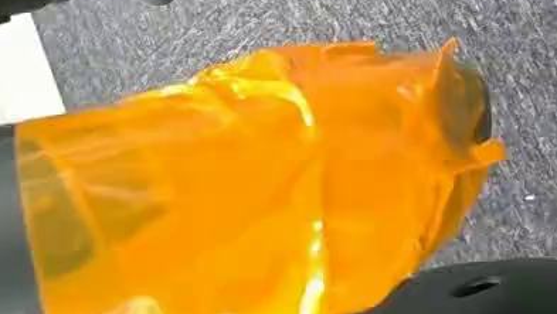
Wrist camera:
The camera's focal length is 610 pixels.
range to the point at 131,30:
955 mm
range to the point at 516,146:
590 mm
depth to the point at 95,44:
1027 mm
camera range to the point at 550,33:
548 mm
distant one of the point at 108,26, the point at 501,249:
The point at 108,26
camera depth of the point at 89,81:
1060 mm
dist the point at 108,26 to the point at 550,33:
699 mm
